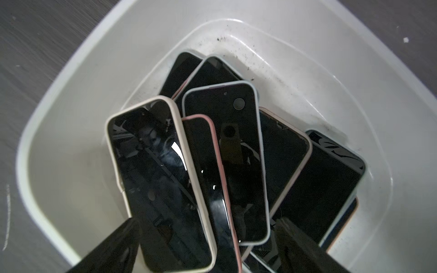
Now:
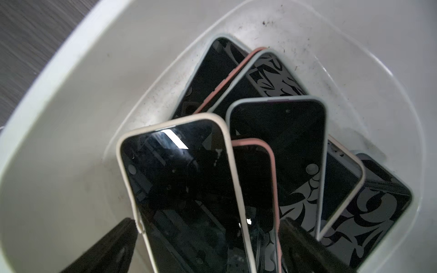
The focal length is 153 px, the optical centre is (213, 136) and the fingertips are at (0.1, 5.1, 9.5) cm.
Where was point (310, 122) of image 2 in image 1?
[243, 100]
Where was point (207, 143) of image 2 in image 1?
[160, 116]
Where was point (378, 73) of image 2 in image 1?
[309, 63]
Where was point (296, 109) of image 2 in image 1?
[231, 92]
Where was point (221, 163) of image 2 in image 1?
[171, 130]
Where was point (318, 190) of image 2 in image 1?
[259, 153]
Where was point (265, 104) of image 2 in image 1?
[209, 90]
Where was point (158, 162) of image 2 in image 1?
[130, 133]
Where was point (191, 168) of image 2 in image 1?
[151, 136]
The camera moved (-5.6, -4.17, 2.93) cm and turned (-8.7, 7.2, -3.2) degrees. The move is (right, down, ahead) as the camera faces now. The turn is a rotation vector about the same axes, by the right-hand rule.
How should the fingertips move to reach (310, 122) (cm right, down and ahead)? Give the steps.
Same point in image 1: (243, 100)
Lens distortion: small
Without the rotation = (243, 100) rotated by (8.7, -7.2, 3.2) degrees = (227, 77)
Shift in x = 227 − 310 = -83 px
Pixels from centre = 227 − 213 = 14 px
Depth = (focal length × move right − pixels from centre × move ahead) / shift = (153 × (-5.6) − 14 × 2.93) / (-83) = (-856.8 − 41.02) / (-83) = -897.82 / (-83) = 10.8 cm
Right of the camera = (x − centre x) × depth / focal length = (310 − 213) × 10.8 / 153 = 6.8 cm
Down from the camera = (y − centre y) × depth / focal length = (122 − 136) × 10.8 / 153 = -1.0 cm
From the fingertips = (right, down, depth) − fingertips = (6.8, -1.0, 10.8) − (0.1, 5.1, 9.5) = (6.7, -6.1, 1.3) cm
Between the fingers? no
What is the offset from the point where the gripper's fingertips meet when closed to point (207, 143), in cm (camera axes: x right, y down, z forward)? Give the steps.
Same point in image 1: (160, 116)
Lens distortion: small
Without the rotation = (160, 116) rotated by (8.7, -7.2, 3.2) degrees = (137, 86)
Shift in x = 137 − 207 = -70 px
Pixels from centre = 137 − 213 = -76 px
Depth = (focal length × move right − pixels from centre × move ahead) / shift = (153 × (-5.6) − (-76) × 2.93) / (-70) = (-856.8 − (-222.68)) / (-70) = -634.12 / (-70) = 9.1 cm
Right of the camera = (x − centre x) × depth / focal length = (207 − 213) × 9.1 / 153 = -0.4 cm
Down from the camera = (y − centre y) × depth / focal length = (143 − 136) × 9.1 / 153 = 0.4 cm
From the fingertips = (right, down, depth) − fingertips = (-0.4, 0.4, 9.1) − (0.1, 5.1, 9.5) = (-0.5, -4.7, -0.4) cm
Between the fingers? no
